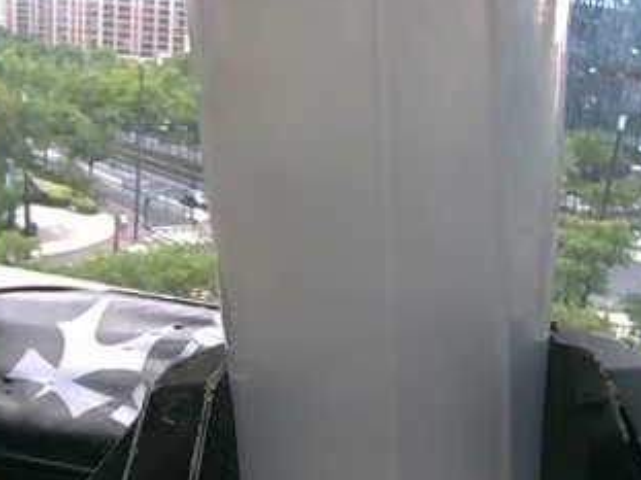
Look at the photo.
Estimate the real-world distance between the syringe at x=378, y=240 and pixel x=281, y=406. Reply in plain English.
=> Roughly 19 mm in a straight line.
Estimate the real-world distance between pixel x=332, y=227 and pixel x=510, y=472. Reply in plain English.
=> Roughly 30 mm in a straight line.
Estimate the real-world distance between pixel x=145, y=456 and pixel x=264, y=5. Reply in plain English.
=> Roughly 41 mm in a straight line.
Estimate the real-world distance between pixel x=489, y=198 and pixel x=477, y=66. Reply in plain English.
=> Roughly 12 mm in a straight line.
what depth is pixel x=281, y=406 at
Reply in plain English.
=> It's roughly 79 mm from the lens.
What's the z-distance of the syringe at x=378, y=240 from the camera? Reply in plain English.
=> 74 mm, roughly.
